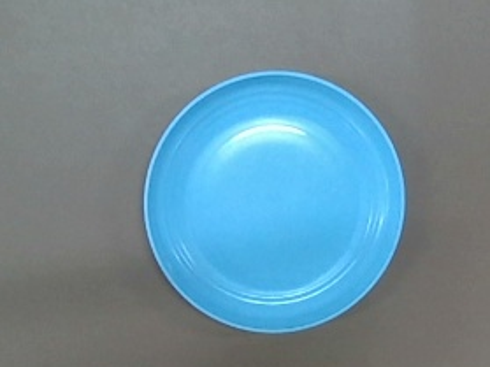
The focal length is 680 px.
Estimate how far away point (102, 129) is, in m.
0.50
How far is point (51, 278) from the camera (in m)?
0.52
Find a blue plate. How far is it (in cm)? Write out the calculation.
Position in the image: (273, 199)
Edges: (144, 202), (404, 202)
Apparent size = 404 - 144 = 260 px
True size ≈ 19.7 cm
Distance from the camera = focal length · true size / apparent size = 680 · 19.7 / 260 = 51.5 cm
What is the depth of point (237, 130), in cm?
51.2
